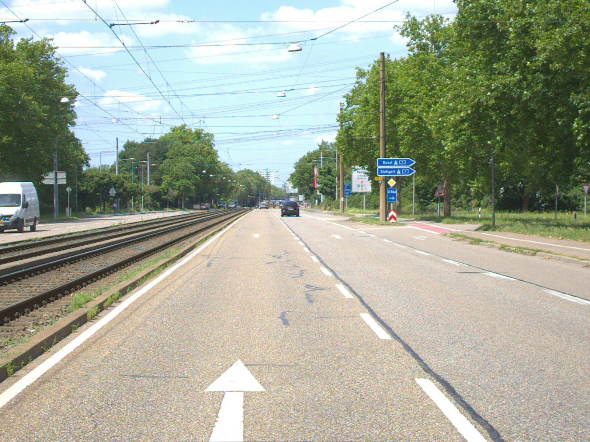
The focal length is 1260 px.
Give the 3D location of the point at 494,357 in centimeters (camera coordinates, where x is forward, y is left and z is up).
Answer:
(1281, -202, -137)

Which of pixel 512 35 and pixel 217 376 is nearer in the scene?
pixel 217 376

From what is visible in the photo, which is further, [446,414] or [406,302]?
[406,302]

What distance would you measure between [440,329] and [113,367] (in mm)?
5231

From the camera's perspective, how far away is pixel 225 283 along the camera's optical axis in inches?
903

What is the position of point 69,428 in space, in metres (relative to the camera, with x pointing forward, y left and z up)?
(8.45, 1.51, -1.38)

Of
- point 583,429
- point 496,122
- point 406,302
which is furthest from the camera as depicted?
point 496,122

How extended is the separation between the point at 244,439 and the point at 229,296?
1183 cm

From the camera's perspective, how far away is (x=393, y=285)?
23422 mm

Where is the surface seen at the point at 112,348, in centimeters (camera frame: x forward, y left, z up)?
(1299, 188, -131)

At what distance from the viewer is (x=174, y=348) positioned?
12977mm

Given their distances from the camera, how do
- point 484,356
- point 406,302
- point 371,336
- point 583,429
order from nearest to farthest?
point 583,429
point 484,356
point 371,336
point 406,302

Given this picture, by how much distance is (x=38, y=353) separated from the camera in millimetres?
11564

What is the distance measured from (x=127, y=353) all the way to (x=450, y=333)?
4262 millimetres

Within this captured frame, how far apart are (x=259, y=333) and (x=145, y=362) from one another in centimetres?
286

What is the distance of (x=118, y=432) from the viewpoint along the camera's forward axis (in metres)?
8.38

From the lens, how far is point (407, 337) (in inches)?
570

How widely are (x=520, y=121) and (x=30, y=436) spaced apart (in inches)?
2097

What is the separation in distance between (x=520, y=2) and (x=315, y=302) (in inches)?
1335

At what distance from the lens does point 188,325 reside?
50.6 feet

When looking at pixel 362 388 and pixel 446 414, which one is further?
pixel 362 388

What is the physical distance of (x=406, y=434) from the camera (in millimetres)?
8372

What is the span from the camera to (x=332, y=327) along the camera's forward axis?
1543 cm
